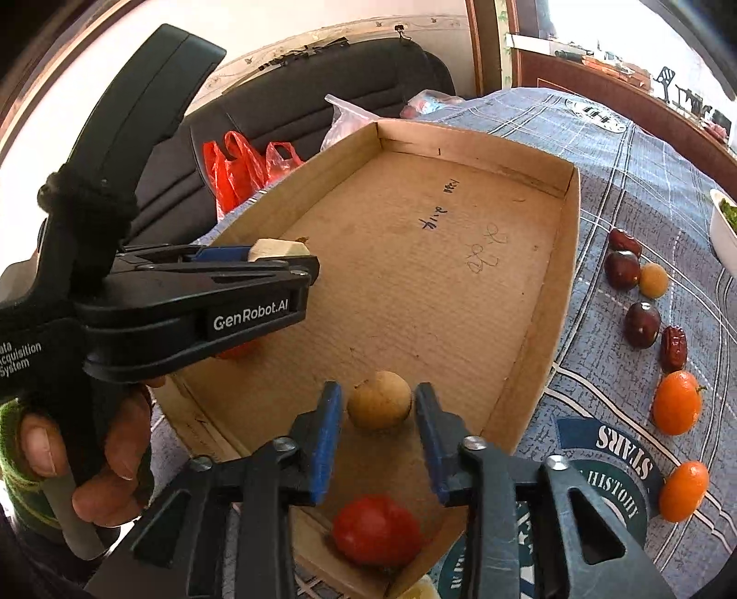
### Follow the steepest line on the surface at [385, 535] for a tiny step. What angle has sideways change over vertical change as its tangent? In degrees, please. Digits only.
64

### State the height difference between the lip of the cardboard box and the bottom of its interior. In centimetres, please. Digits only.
2.9

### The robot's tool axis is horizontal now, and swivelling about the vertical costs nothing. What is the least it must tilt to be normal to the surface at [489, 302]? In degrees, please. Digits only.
90

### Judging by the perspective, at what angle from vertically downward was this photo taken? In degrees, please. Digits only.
35

